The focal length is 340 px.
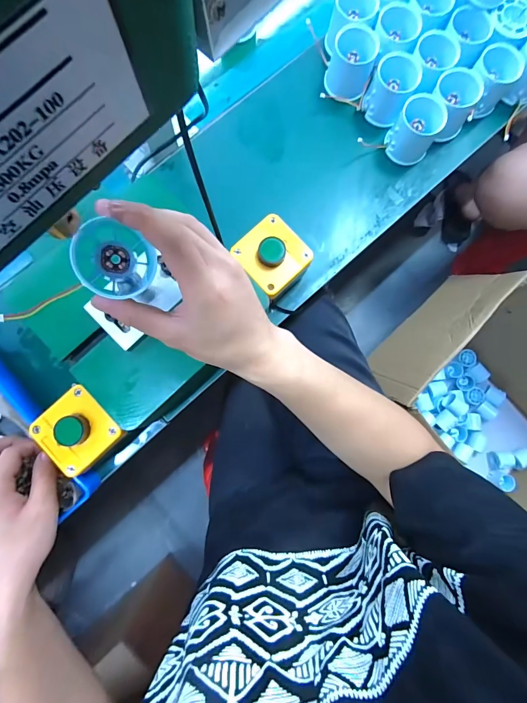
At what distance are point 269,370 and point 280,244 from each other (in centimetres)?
14.0

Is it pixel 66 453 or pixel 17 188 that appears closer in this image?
pixel 17 188

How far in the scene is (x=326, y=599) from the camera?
1.099ft

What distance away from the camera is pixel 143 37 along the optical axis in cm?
7.5

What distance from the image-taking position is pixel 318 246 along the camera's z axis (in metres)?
0.420

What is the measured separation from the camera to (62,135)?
7.7 cm

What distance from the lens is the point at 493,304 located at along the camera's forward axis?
0.701 meters

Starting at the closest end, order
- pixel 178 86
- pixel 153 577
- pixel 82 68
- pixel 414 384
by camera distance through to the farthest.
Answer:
pixel 82 68 → pixel 178 86 → pixel 414 384 → pixel 153 577

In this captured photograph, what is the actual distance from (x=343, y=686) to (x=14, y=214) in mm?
322

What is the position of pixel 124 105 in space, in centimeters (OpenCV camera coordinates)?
(-3.5, -6.2, 8.4)

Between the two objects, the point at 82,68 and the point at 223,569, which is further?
the point at 223,569

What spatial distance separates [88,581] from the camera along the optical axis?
987mm

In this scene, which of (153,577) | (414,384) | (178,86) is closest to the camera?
(178,86)

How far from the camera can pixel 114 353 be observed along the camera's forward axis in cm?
32.8

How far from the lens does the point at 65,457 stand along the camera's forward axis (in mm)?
324

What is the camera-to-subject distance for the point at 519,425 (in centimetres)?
103.2

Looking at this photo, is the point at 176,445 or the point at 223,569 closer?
the point at 223,569

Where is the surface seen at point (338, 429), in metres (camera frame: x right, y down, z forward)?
(0.078, 0.081, 0.346)

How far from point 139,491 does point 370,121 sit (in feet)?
3.567

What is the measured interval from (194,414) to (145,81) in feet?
3.353

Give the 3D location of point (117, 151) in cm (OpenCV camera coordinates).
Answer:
(-4.0, -5.6, 9.3)

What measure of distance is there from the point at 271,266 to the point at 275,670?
0.353 metres

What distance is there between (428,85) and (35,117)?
0.491m
